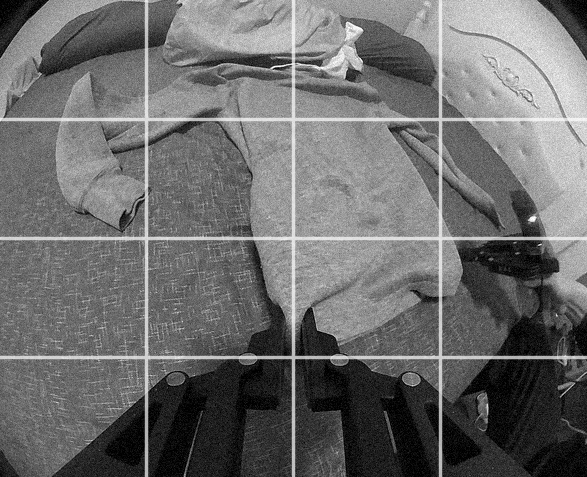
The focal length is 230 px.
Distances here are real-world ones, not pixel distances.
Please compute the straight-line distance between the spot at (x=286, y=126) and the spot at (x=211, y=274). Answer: 267 millimetres
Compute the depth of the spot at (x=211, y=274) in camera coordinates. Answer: 214 millimetres
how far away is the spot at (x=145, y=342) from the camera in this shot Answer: 160 millimetres
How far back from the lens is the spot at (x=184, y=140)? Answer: 285 millimetres
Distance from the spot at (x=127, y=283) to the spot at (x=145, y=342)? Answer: 60 millimetres
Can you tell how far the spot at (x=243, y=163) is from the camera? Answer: 297 millimetres
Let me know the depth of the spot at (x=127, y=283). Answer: 180 millimetres
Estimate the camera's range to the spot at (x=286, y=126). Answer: 353 millimetres
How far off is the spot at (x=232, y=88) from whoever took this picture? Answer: 375 millimetres
